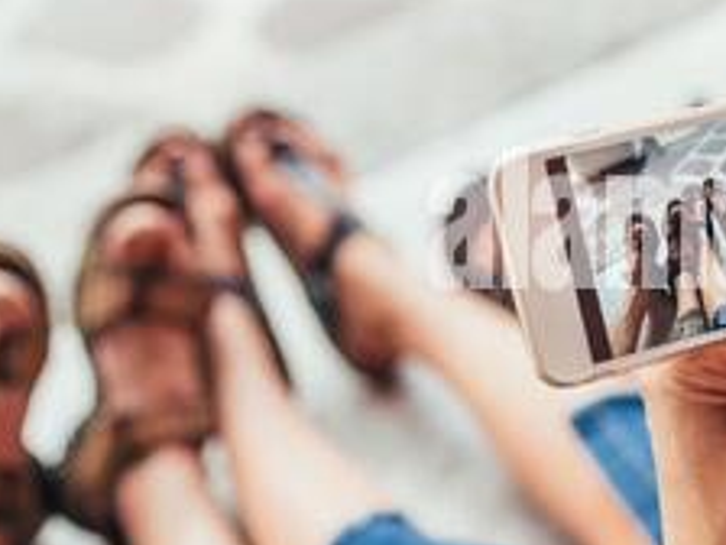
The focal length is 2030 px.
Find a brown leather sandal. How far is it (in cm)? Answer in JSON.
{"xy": [108, 316], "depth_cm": 123.6}
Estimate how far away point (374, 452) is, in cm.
126.2
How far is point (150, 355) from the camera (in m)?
1.233
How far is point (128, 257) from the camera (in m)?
1.250
